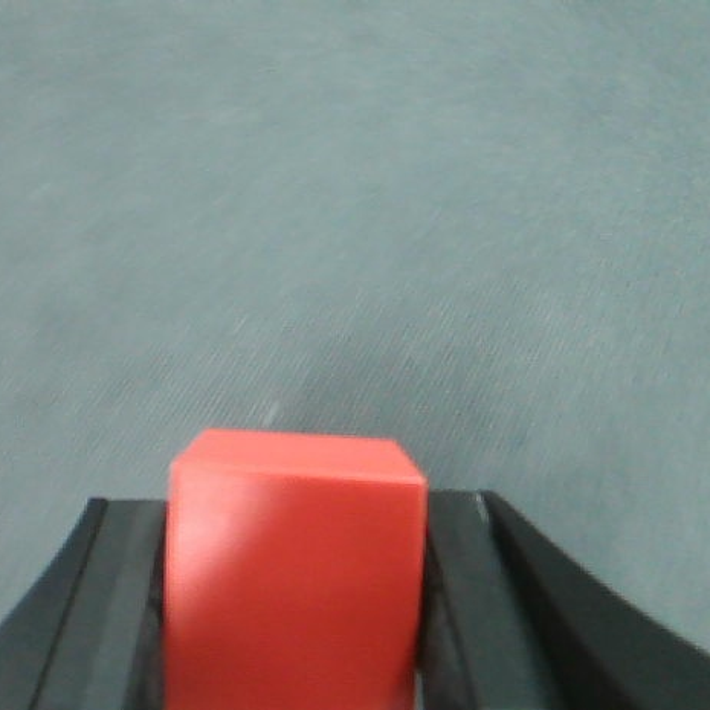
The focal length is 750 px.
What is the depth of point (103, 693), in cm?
7.2
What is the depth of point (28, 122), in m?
0.37
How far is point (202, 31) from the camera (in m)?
0.40
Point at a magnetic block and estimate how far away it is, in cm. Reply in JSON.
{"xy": [298, 530], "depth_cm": 9.6}
